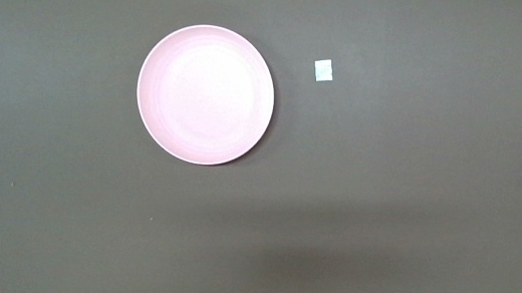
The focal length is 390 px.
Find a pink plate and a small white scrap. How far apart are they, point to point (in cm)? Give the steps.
Pink plate: pixel (204, 88), depth: about 57.2 cm
Small white scrap: pixel (322, 65), depth: about 57.0 cm
Difference across the image: about 17.8 cm
Depth difference = 57.2 - 57.0 = 0.2 cm
Total distance = sqrt(difference across the image^2 + depth difference^2) = sqrt(17.8^2 + 0.2^2) = 17.8 cm
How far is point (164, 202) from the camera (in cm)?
59.5
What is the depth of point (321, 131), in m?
0.580
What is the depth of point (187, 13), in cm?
56.6
